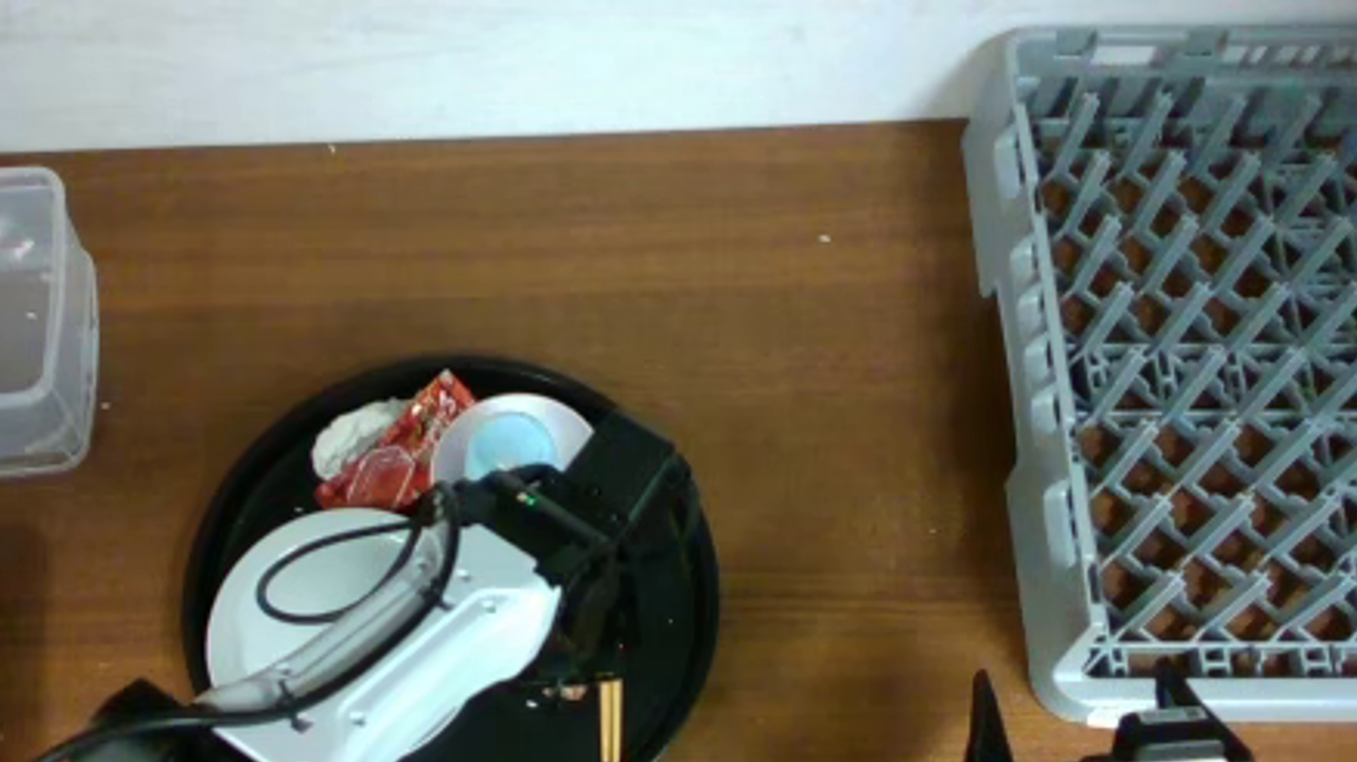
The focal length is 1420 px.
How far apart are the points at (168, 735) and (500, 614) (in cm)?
15.7
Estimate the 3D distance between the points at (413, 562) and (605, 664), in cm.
24.1
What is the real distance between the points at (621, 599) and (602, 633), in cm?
2.3
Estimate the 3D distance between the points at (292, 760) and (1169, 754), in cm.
50.6
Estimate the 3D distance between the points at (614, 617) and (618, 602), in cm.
0.9
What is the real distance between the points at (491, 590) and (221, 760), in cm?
14.5
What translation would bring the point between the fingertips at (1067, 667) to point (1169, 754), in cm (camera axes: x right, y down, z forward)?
5.2, 4.6, -0.8
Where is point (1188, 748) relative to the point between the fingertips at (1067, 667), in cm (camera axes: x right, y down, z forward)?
6.2, 4.3, -1.0
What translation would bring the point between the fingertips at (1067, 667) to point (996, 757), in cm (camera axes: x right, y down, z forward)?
-5.5, 4.1, -5.3
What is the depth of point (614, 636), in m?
0.81
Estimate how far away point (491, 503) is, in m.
0.63
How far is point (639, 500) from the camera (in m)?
0.72
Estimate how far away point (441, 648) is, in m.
0.55
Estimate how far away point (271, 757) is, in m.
0.48
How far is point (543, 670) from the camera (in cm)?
80.4
